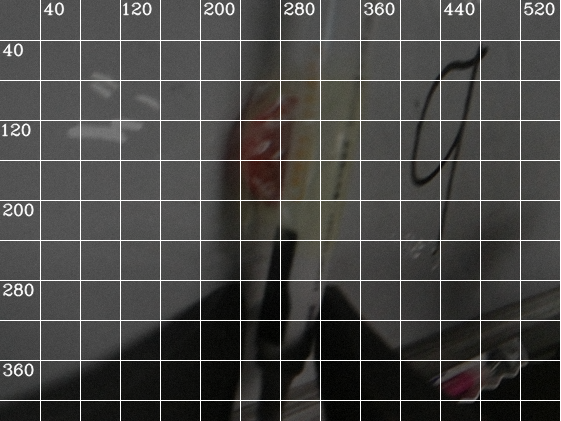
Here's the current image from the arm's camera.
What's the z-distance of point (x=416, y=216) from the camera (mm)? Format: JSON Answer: {"value_mm": 174}
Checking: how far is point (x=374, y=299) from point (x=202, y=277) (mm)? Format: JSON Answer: {"value_mm": 79}
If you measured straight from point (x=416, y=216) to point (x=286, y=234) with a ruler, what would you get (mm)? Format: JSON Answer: {"value_mm": 88}
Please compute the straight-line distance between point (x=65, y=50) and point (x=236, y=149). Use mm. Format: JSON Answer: {"value_mm": 46}
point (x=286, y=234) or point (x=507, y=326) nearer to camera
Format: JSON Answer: {"value": "point (x=286, y=234)"}
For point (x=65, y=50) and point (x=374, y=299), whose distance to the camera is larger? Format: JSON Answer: {"value": "point (x=374, y=299)"}
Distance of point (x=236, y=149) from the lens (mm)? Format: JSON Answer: {"value_mm": 117}
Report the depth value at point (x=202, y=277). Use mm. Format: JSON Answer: {"value_mm": 122}
